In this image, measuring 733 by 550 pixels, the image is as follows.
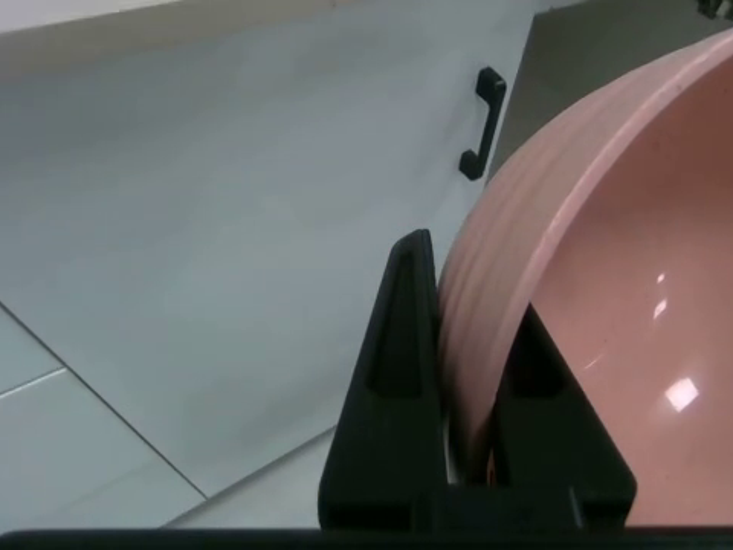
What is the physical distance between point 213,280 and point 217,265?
0.65 inches

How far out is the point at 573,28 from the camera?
748mm

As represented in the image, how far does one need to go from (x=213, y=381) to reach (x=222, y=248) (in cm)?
17.4

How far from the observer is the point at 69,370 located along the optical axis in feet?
1.247

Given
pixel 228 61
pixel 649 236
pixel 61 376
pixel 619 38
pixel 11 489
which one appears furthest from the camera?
pixel 619 38

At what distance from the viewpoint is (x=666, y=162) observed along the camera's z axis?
12.8 centimetres

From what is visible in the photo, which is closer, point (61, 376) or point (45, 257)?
point (45, 257)

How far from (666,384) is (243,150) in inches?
10.49

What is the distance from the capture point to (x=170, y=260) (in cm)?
35.5

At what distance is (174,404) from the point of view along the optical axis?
0.485 metres

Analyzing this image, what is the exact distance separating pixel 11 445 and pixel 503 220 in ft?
1.487

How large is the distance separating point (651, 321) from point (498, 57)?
301mm

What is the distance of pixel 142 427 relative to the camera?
48.4cm

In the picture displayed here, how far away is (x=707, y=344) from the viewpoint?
0.151 m

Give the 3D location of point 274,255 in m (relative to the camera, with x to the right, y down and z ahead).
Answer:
(-0.072, -0.015, 0.411)

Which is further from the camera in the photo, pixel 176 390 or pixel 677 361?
pixel 176 390

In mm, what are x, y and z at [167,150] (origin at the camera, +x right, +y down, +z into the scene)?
(-111, -70, 295)

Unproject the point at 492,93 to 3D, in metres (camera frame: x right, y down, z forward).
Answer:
(0.098, -0.140, 0.385)

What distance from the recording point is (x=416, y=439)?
71 mm

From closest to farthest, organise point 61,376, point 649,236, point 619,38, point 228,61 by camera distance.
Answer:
point 649,236 → point 228,61 → point 61,376 → point 619,38

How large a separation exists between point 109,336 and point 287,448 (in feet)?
1.355

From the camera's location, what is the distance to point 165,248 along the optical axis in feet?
1.133

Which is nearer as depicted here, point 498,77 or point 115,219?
point 115,219
